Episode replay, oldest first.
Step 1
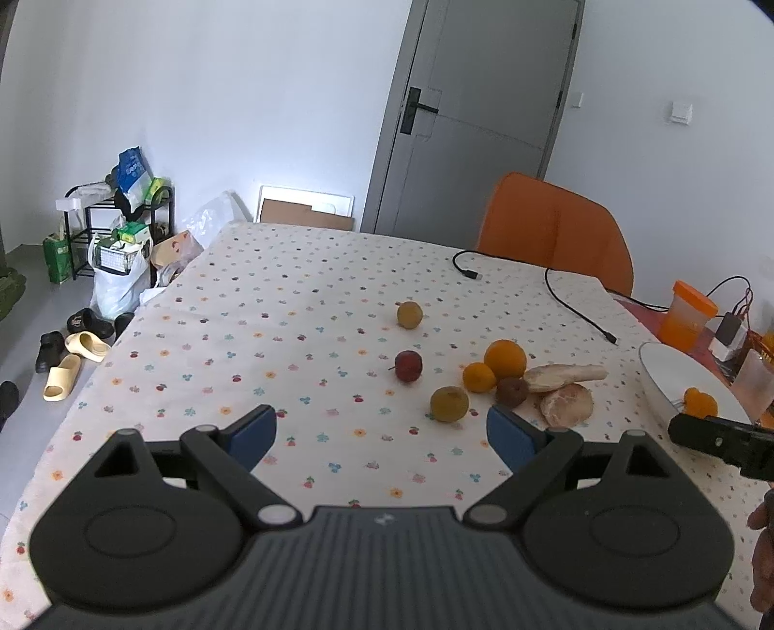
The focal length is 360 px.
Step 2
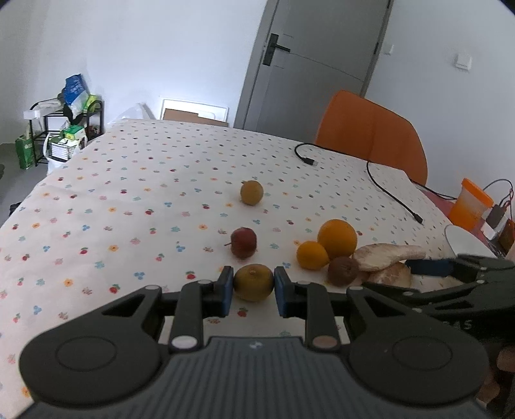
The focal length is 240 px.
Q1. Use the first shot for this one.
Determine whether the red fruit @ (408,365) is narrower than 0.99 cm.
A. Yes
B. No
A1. B

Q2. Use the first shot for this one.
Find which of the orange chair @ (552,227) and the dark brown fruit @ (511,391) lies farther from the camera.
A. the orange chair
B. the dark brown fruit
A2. A

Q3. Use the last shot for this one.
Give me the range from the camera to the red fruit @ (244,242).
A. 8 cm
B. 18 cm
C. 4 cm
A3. B

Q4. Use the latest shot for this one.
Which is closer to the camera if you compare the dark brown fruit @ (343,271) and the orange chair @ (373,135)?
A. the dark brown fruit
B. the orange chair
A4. A

